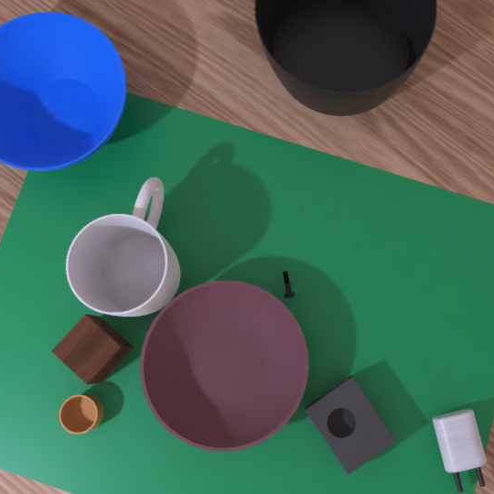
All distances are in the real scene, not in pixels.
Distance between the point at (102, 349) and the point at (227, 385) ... 11 cm
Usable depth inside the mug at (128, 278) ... 7 cm
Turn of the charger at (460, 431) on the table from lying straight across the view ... 78°
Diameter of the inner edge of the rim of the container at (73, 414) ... 3 cm
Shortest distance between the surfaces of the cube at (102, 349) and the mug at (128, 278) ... 1 cm
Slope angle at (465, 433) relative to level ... 1°
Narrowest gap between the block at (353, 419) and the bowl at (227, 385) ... 1 cm
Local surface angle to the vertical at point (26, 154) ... 38°
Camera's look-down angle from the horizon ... 80°
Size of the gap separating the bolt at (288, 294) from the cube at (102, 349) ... 14 cm
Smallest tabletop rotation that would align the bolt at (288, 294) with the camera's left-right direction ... 80°
